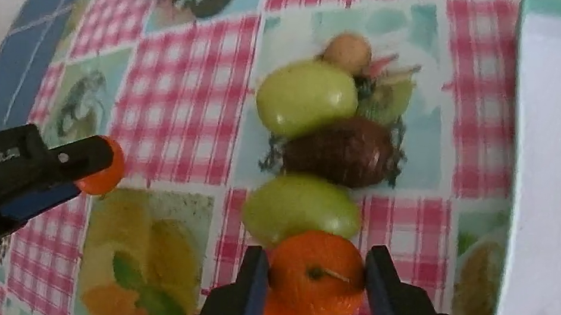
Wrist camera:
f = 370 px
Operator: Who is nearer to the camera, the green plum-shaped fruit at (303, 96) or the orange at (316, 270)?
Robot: Should be the orange.
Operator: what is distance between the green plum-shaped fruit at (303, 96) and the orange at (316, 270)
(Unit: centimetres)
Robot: Straight line: 9.1 centimeters.
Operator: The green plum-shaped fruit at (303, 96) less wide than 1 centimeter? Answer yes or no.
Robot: no
